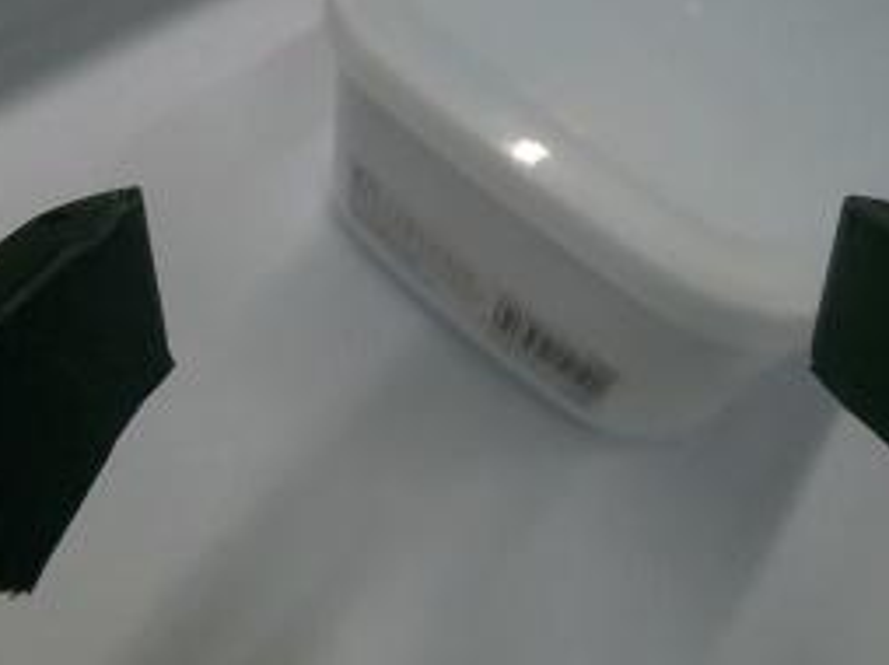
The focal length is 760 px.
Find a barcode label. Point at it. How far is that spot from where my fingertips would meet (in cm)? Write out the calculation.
Where the fingertips would meet: pixel (505, 259), depth ≈ 11.2 cm
Barcode label: pixel (470, 295), depth ≈ 15.7 cm
Ahead = object depth − fingertip depth = 15.7 − 11.2 = 4.5 cm
Right of the fingertips ≈ -0.3 cm
Down from the fingertips ≈ 0.8 cm
Total distance = √(ahead² + right² + down²) = √(4.5² + (-0.3)² + 0.8²) = 4.6 cm
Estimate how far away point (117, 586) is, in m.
0.133
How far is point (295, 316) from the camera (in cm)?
17.0
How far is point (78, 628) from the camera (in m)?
0.129
